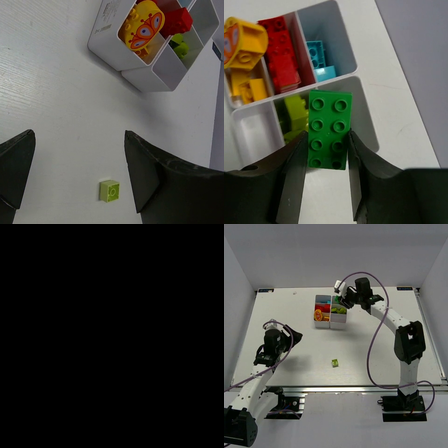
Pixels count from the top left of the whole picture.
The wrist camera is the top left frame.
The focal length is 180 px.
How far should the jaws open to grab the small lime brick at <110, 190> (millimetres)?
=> About 38 mm.
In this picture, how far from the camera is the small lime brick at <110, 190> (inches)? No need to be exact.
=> 13 in, roughly.
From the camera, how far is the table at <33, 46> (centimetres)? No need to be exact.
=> Somewhere near 26 cm.
